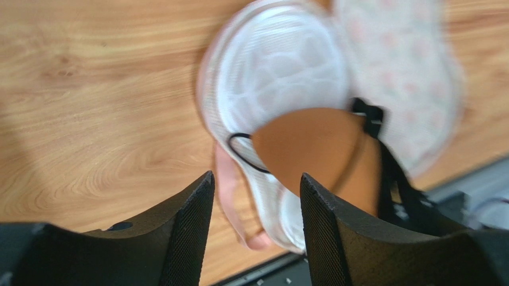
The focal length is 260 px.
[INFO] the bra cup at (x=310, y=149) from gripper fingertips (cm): 12.8
